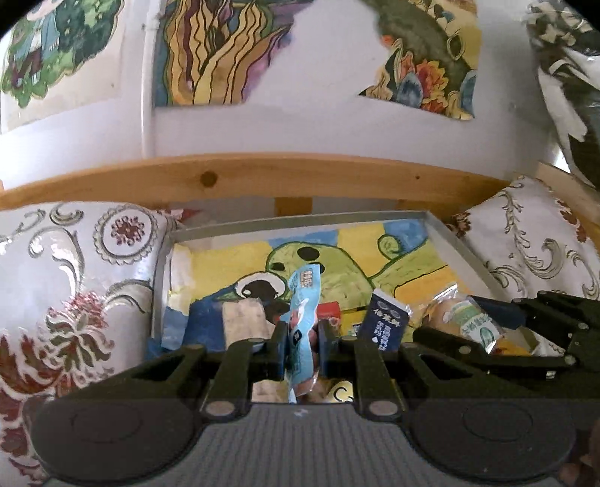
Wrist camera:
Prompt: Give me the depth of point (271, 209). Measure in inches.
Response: 13.3 inches.

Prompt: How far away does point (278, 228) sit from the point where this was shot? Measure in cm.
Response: 32.4 centimeters.

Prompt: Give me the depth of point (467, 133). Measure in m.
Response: 0.408 meters.

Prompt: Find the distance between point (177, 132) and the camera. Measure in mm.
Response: 316 millimeters.

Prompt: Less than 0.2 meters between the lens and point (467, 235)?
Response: No.

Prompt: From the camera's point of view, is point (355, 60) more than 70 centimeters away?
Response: No.

